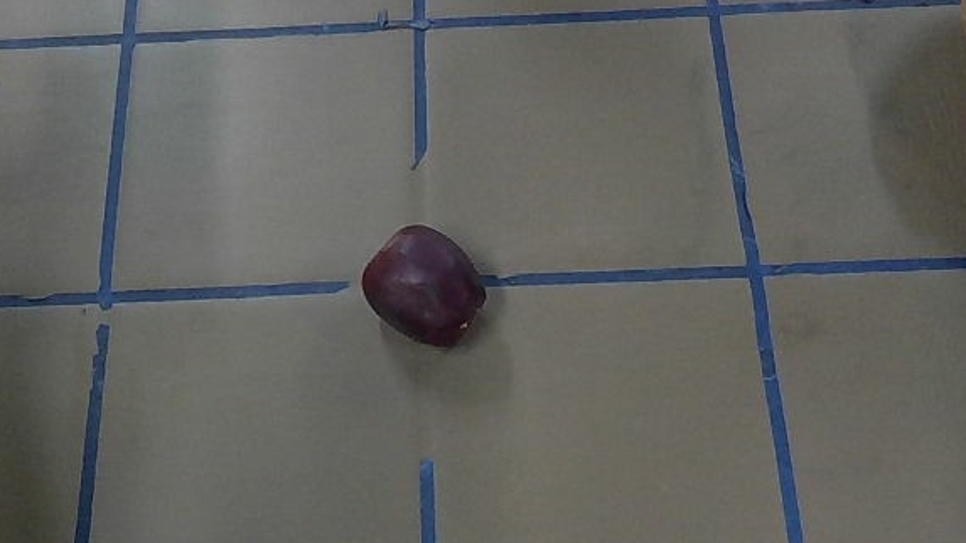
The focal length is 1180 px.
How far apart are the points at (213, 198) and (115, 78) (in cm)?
15.0
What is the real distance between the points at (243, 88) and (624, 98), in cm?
30.9
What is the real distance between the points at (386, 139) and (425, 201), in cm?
6.6
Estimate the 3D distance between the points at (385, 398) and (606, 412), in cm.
15.7
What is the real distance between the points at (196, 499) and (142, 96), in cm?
34.9
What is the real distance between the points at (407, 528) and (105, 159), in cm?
38.7
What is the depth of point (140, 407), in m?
0.859
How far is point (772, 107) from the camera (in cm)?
93.5
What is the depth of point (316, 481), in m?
0.826
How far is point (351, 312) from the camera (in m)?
0.875
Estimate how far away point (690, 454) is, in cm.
82.4
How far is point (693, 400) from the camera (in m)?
0.835
